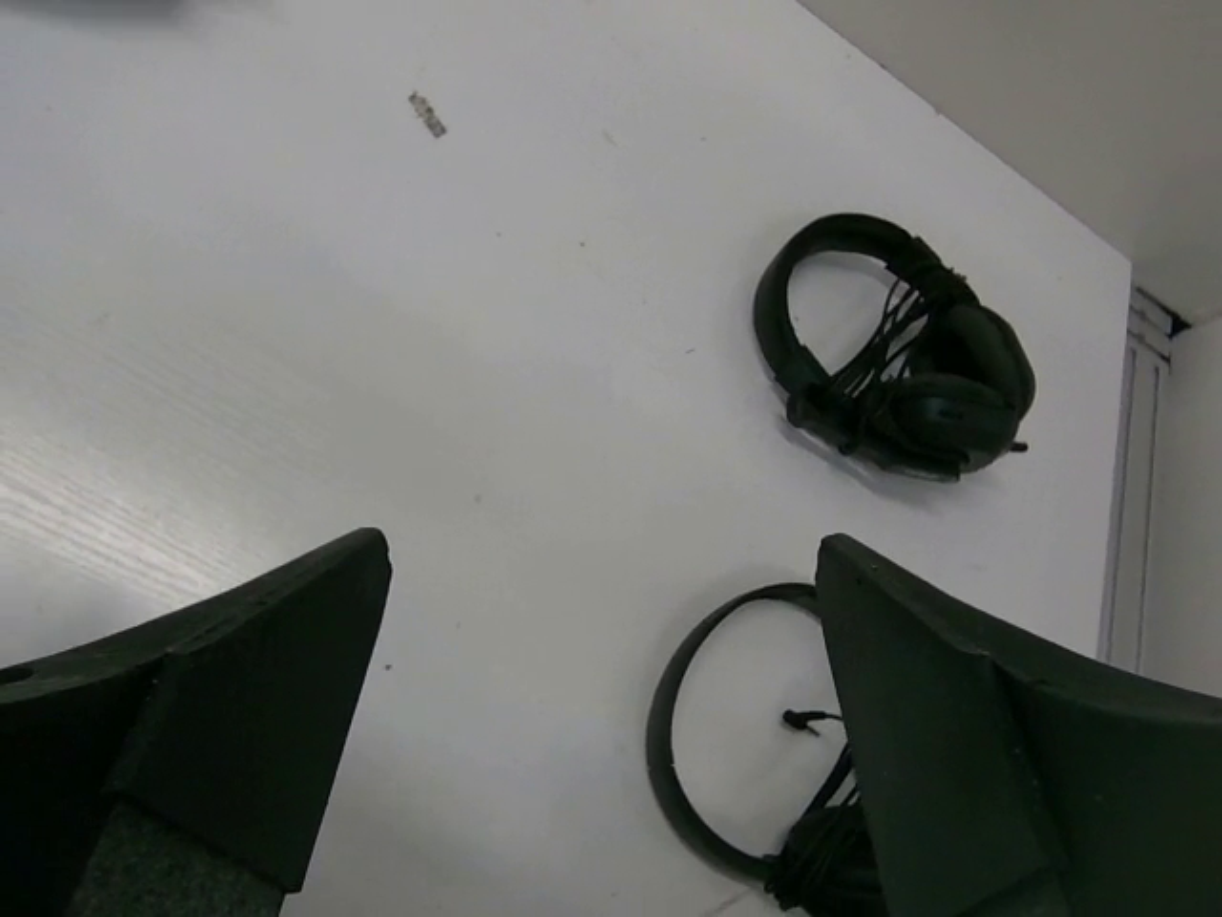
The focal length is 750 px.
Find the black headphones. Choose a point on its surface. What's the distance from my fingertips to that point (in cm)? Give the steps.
Where the fingertips would meet: pixel (598, 549), depth ≈ 14.9 cm
Black headphones: pixel (930, 402), depth ≈ 43.2 cm
Forward = object depth - fingertip depth = 43.2 - 14.9 = 28.3 cm
Right of the fingertips ≈ 18.1 cm
Down from the fingertips ≈ -4.9 cm
Total distance = √(forward² + right² + down²) = √(28.3² + 18.1² + (-4.9)²) = 33.9 cm
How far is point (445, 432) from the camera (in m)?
0.376
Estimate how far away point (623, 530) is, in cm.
39.8
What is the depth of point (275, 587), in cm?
10.8
